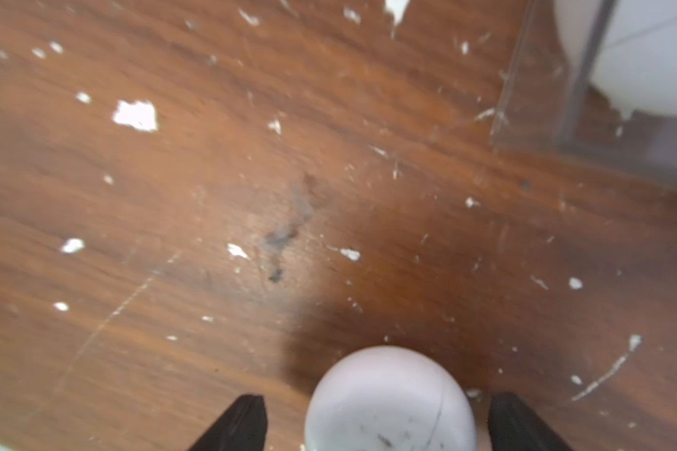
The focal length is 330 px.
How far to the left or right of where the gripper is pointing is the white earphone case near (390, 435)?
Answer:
0.6 cm right.
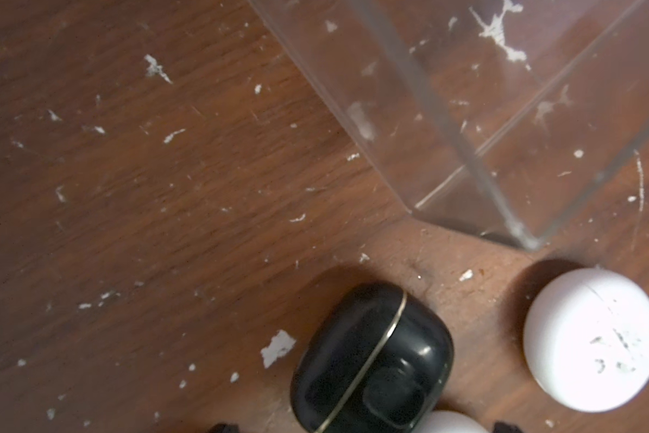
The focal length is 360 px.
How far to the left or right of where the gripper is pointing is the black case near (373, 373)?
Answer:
0.4 cm right.
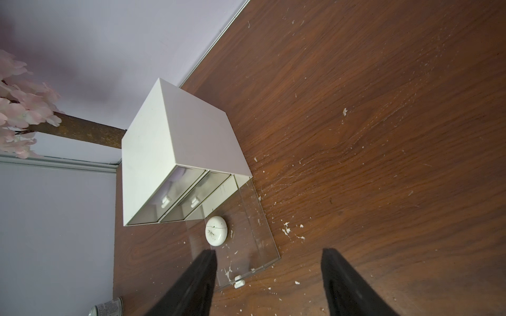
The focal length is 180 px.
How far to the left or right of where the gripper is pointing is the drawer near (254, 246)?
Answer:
1.4 cm left.
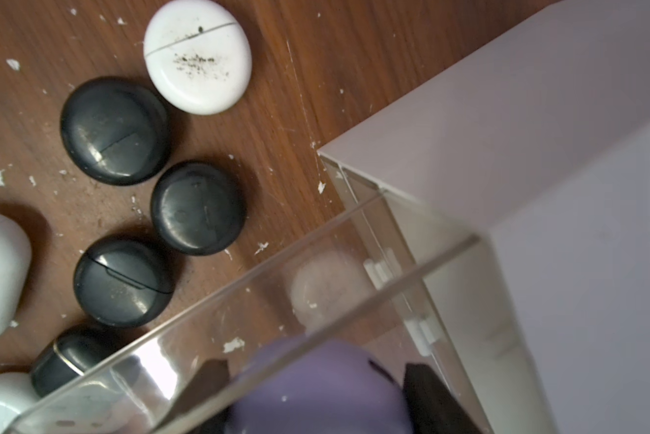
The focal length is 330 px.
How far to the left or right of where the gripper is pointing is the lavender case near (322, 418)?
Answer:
0.3 cm right.
